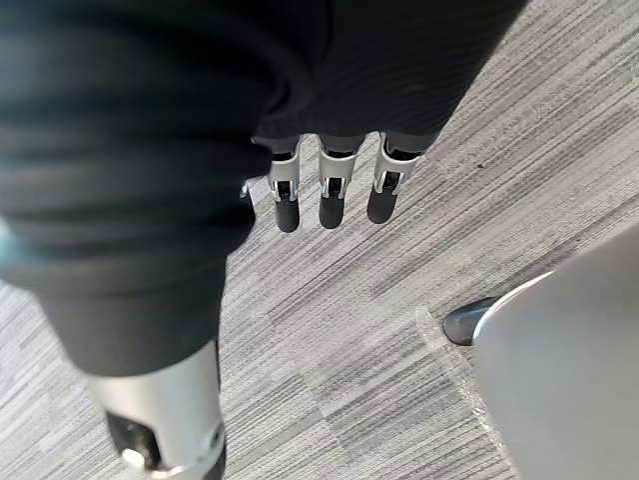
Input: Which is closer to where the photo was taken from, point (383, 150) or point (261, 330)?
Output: Point (383, 150).
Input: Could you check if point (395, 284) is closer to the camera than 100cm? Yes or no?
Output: Yes.
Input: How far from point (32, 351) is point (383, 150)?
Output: Around 128.4cm.
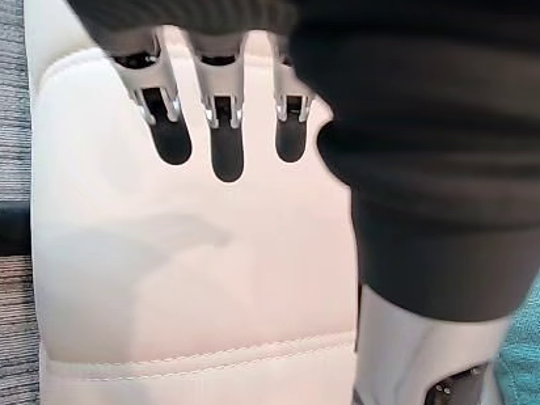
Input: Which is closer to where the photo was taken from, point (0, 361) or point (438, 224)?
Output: Point (438, 224).
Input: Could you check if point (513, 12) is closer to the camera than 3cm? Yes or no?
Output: No.
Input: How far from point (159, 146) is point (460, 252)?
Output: Around 12.6cm.
